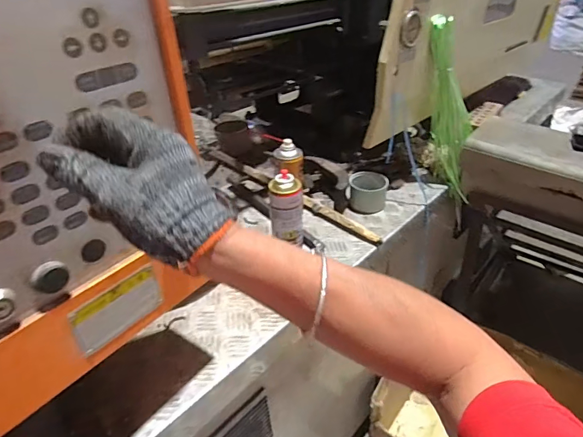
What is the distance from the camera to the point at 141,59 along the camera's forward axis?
0.438 m

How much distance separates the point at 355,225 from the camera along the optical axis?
0.939 meters

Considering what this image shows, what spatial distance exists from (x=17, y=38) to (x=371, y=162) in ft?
3.250

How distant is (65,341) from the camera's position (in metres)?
0.462

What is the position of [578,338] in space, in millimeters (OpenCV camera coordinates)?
(1402, 583, 1900)

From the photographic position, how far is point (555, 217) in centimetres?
101.9

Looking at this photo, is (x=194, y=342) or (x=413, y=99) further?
(x=413, y=99)

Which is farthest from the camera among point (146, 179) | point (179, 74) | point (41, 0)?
point (179, 74)

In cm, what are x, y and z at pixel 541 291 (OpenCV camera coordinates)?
(126.8, 36.9, 199.6)

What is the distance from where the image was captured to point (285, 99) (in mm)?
1428

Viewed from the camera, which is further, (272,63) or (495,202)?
(272,63)

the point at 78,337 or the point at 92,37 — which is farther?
the point at 78,337

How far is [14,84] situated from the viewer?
361mm

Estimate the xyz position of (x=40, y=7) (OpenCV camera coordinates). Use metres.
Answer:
(-0.193, -0.165, 0.357)

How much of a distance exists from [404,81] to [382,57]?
0.104 metres

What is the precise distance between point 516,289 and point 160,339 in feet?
6.209

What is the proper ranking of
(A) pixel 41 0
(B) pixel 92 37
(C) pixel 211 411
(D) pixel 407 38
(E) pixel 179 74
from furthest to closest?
(D) pixel 407 38 > (C) pixel 211 411 > (E) pixel 179 74 > (B) pixel 92 37 > (A) pixel 41 0

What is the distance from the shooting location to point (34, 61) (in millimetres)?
367

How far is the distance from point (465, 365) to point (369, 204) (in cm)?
77.1

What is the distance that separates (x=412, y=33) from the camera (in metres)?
0.866

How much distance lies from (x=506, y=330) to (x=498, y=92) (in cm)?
120.2

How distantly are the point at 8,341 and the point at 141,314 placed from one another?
0.135m

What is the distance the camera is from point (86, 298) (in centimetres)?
46.6
